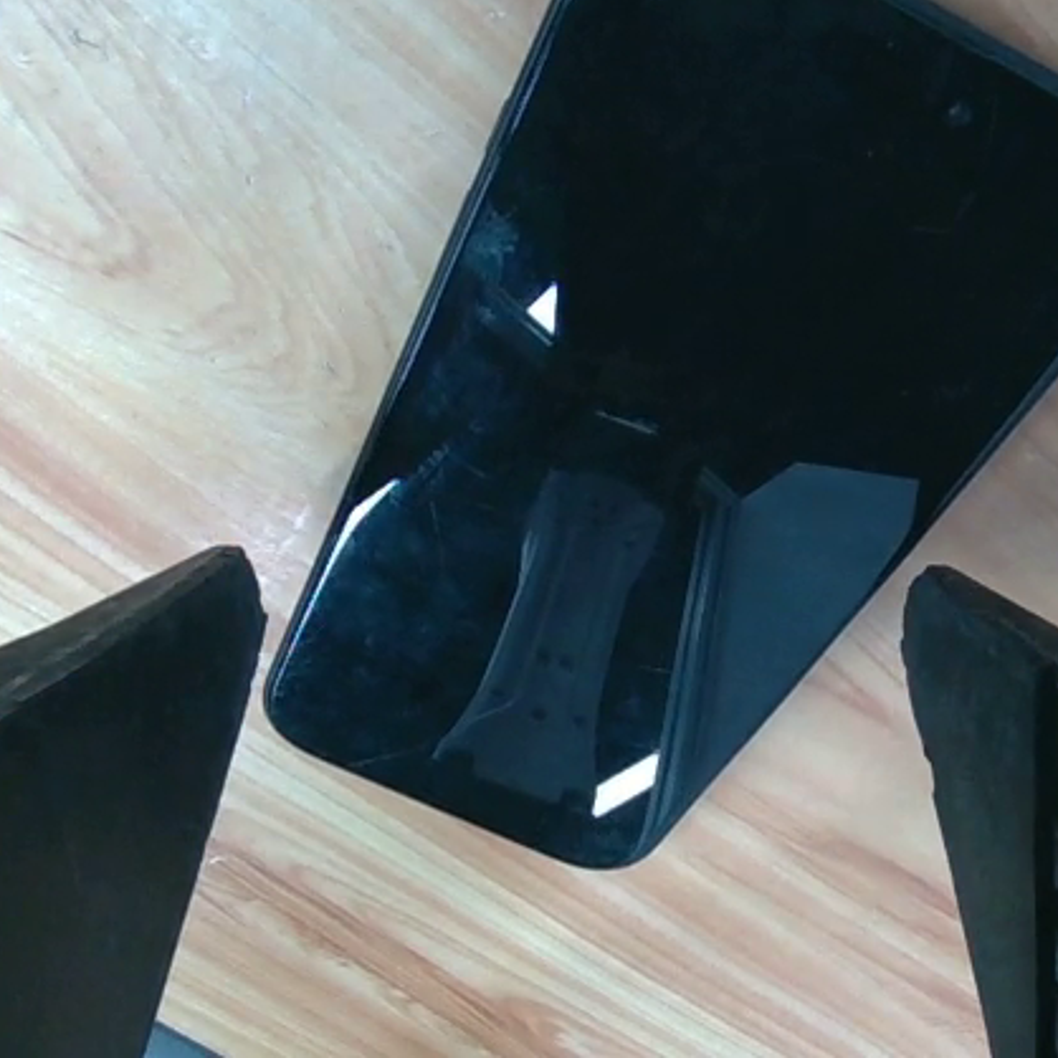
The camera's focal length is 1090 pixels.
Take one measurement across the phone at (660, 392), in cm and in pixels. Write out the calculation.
Real size ≈ 7.1 cm
Opposite edges: (436, 280), (927, 525)
Size in pixels = √((927 − 436)² + (525 − 280)²) = 549 px
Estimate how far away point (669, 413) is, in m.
0.141
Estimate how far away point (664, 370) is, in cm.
13.8
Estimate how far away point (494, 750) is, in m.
0.178
